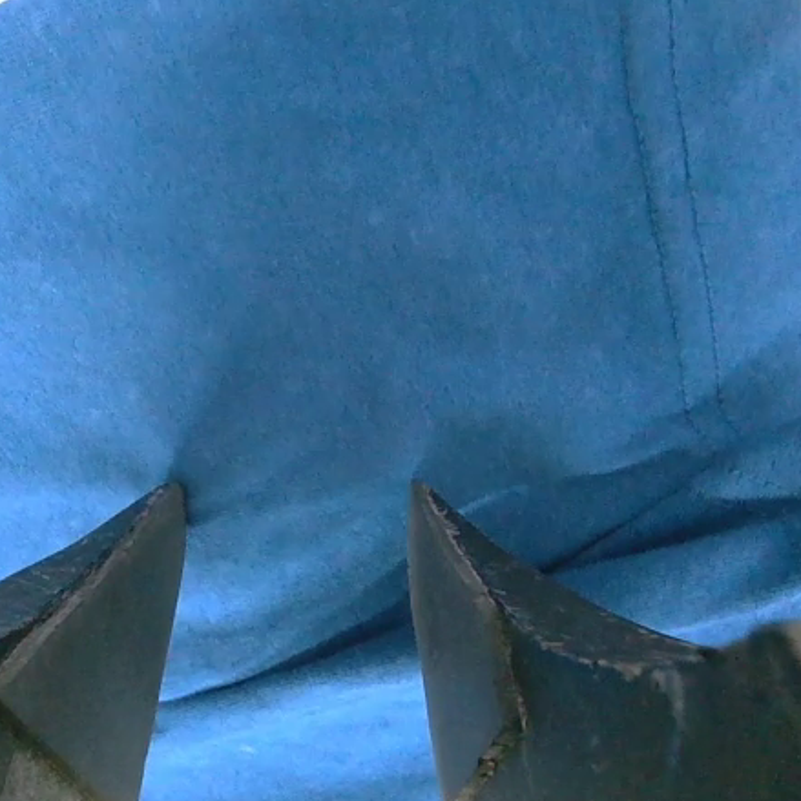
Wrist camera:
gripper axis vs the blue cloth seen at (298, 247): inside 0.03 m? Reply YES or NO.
NO
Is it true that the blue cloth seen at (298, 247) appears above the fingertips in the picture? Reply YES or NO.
YES
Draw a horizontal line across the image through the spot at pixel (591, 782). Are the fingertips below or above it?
above
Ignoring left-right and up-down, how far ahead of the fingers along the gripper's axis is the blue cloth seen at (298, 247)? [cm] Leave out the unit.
1.7
